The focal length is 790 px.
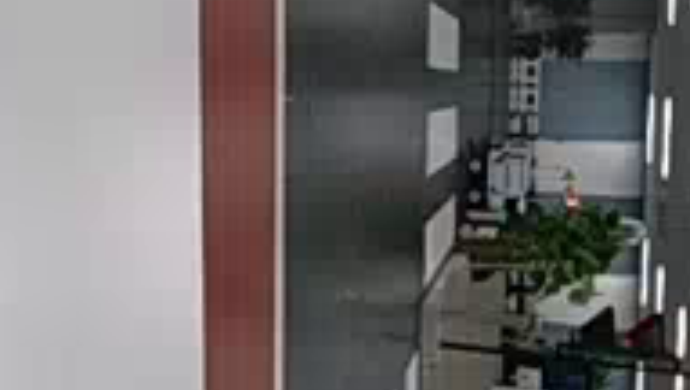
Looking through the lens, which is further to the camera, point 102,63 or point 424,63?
point 424,63

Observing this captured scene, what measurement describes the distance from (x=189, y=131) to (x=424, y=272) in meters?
6.246

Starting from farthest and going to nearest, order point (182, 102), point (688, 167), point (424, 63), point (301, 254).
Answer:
point (688, 167)
point (424, 63)
point (301, 254)
point (182, 102)

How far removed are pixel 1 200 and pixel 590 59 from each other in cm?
1065.8

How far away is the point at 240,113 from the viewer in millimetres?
2819

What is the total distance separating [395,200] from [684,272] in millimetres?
6332

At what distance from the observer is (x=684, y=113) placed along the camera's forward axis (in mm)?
9902

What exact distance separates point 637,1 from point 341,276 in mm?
7535

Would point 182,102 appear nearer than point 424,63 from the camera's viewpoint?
Yes

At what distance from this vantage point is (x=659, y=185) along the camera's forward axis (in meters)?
10.067

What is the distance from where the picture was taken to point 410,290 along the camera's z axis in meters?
6.085

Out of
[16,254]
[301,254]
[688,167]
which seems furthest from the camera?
[688,167]

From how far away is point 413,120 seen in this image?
599.6 cm

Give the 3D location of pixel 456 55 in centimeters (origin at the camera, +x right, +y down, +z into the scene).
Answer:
(114.7, -146.2, 824.5)

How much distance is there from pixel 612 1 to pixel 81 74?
418.22 inches

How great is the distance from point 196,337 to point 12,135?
0.803 feet

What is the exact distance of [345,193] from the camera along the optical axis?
13.554ft

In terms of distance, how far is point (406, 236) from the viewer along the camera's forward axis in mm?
5820

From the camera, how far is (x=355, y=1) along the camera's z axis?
4.210m

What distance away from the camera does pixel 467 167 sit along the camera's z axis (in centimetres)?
938.6

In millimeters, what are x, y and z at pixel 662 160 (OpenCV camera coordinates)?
(3893, -444, 10038)

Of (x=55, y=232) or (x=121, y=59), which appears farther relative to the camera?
(x=121, y=59)

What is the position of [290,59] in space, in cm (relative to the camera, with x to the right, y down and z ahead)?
(-23.2, -56.7, 323.8)
